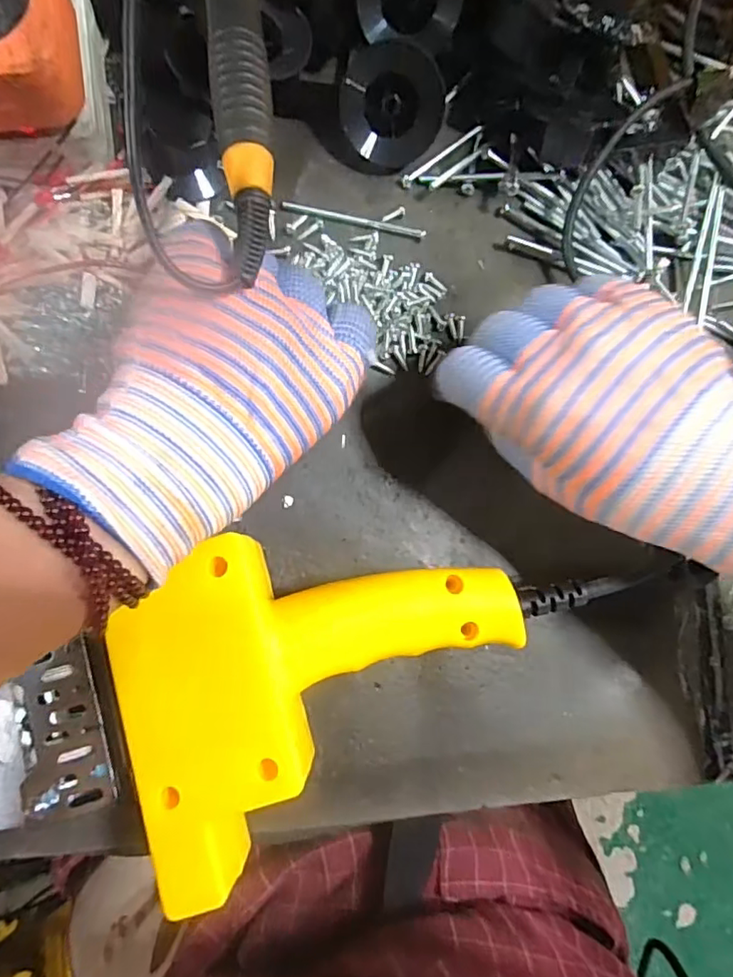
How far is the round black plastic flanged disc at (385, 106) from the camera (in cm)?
26.7
